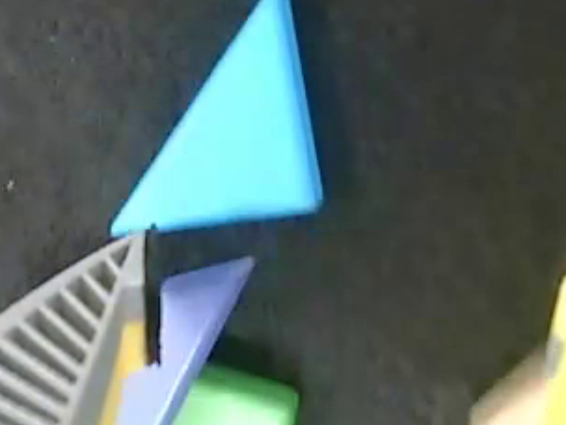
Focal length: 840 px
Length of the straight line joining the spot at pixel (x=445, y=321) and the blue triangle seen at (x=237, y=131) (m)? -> It's about 0.042 m.
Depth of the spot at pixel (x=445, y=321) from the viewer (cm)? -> Approximately 13.0 cm.
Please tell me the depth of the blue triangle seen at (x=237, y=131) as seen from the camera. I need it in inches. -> Roughly 4.8 in.
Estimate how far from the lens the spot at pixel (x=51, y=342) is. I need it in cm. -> The spot at pixel (x=51, y=342) sits about 10.6 cm away.
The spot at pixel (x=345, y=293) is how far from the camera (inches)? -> I'd say 5.2 in.
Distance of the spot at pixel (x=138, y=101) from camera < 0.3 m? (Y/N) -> Y
